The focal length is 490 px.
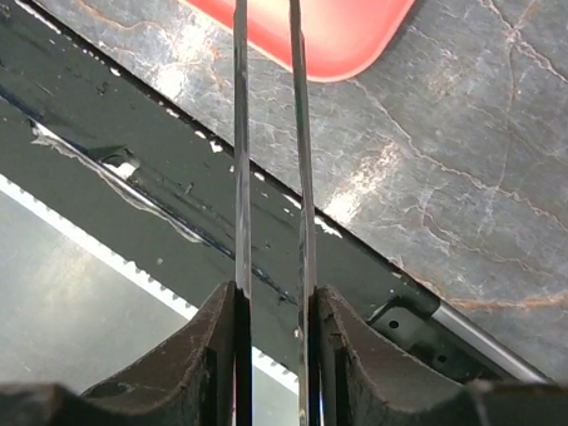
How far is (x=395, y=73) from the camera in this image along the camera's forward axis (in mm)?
264

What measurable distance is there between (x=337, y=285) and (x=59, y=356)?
0.251 metres

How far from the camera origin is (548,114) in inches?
10.07

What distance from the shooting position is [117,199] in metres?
0.329

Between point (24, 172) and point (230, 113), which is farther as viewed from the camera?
point (24, 172)

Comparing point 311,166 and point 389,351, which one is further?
point 311,166

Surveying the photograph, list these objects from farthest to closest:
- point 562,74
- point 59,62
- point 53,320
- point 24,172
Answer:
point 53,320
point 24,172
point 59,62
point 562,74

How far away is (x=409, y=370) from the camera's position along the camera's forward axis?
83 mm

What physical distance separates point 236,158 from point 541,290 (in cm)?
20.1

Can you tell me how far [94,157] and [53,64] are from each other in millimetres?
60

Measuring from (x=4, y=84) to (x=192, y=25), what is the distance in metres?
0.135

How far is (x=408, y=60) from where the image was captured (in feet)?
0.855

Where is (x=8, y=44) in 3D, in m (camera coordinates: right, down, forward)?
(-0.170, -0.104, 0.305)

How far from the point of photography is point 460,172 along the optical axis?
27.7cm

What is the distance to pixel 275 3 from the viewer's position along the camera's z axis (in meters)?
0.261

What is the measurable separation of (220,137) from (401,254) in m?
0.133

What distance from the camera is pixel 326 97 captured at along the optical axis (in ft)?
0.910

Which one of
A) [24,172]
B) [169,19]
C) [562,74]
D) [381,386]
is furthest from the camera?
[24,172]

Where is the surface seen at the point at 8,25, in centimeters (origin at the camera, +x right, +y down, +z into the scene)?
(-16.7, -11.3, 30.0)

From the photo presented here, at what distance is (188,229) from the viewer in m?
0.327

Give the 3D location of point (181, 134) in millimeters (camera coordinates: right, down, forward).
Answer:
(-63, -48, 304)

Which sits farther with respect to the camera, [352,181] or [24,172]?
[24,172]

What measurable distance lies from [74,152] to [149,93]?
6.9 centimetres
